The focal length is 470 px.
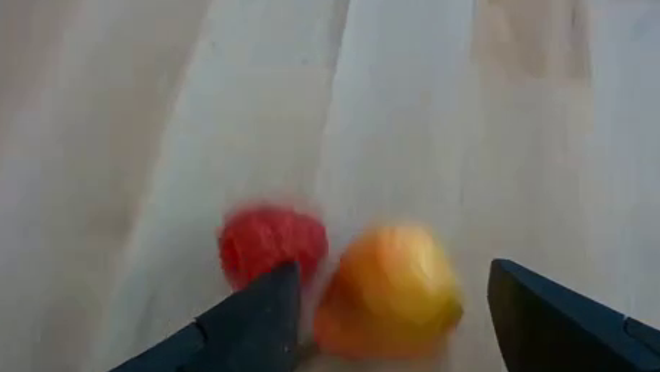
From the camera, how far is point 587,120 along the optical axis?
0.483 ft

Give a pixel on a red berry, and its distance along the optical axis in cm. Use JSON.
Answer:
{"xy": [270, 244], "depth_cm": 10.9}

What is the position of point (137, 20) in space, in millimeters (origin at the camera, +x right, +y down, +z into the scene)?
(-62, -53, 158)

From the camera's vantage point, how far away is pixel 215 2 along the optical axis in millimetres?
163

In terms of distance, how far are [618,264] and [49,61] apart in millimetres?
179

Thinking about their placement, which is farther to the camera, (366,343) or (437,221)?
(437,221)

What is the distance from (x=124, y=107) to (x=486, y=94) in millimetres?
111

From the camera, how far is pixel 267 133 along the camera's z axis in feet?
0.463

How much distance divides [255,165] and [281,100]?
0.077 ft

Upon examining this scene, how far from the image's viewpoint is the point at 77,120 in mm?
141

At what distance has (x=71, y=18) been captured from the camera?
0.516 ft

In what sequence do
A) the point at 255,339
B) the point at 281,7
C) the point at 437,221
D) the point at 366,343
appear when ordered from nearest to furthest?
the point at 255,339 < the point at 366,343 < the point at 437,221 < the point at 281,7

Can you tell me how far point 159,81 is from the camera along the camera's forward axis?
0.485ft

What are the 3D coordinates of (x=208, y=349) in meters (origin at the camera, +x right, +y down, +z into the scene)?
(-0.017, 0.023, 0.066)

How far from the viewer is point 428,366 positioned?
0.114m

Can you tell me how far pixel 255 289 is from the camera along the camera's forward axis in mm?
90

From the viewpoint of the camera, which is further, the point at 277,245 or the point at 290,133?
the point at 290,133

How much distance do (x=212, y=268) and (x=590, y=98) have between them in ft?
0.427
